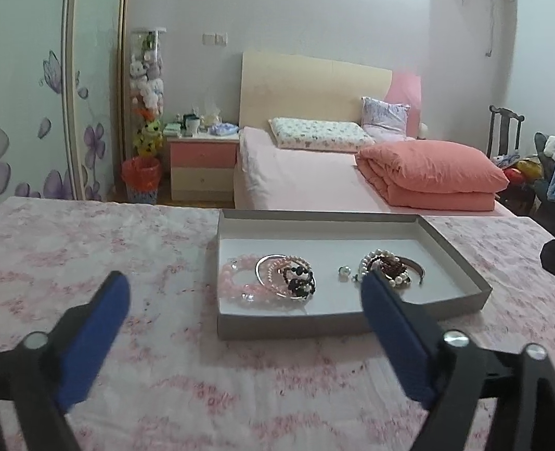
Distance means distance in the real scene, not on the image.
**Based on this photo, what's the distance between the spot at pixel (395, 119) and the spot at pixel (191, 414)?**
I'd say 242 cm.

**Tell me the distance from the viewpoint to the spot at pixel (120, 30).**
About 171 cm from the camera.

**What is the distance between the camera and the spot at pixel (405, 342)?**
It's about 8 cm away.

